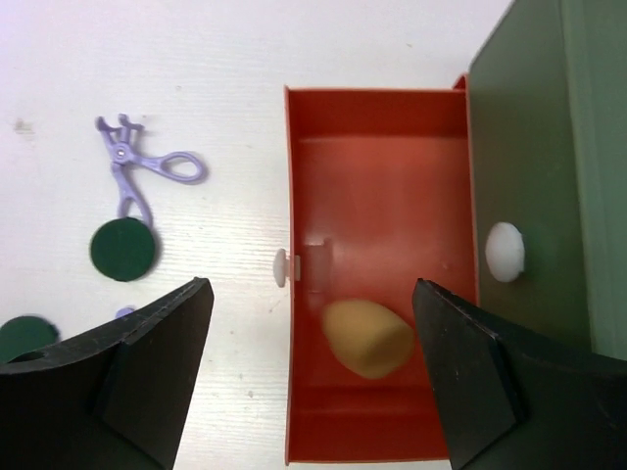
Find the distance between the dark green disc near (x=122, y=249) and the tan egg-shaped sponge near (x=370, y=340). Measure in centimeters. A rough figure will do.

about 22 centimeters

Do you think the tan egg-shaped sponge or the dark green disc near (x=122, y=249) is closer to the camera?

the tan egg-shaped sponge

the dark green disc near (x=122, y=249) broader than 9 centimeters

no

